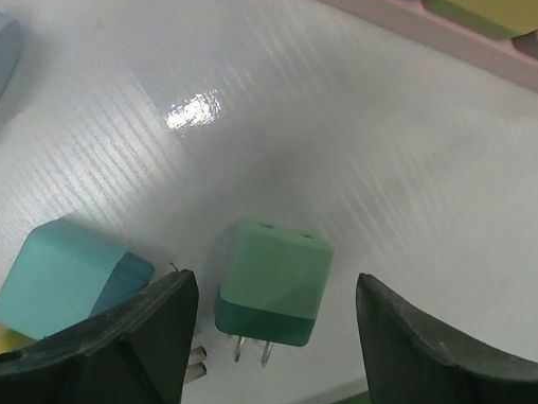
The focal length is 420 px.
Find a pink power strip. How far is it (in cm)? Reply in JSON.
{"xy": [406, 17], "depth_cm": 16.1}
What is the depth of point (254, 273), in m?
0.164
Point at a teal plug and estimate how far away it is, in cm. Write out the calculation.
Location: (272, 287)
Endpoints: (257, 338), (289, 229)
Apparent size = √((289 − 257)² + (338 − 229)²) = 114 px
Actual size ≈ 4.6 cm
Depth = focal length × actual size ÷ apparent size = 420 × 4.6 ÷ 114 = 16.9 cm
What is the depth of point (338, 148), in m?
0.187
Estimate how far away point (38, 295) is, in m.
0.150
